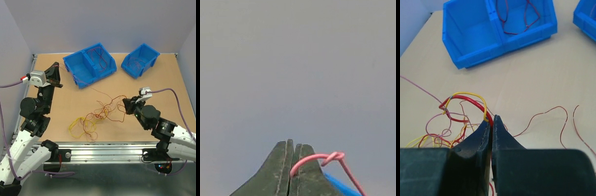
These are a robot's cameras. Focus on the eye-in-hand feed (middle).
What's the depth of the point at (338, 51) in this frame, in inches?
about 26.9 in
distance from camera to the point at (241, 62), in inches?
about 25.6 in
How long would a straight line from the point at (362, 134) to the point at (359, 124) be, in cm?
about 2.4 cm
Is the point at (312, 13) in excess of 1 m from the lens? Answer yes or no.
no
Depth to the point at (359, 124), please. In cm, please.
about 75.4 cm
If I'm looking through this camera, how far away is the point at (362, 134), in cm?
about 76.4 cm
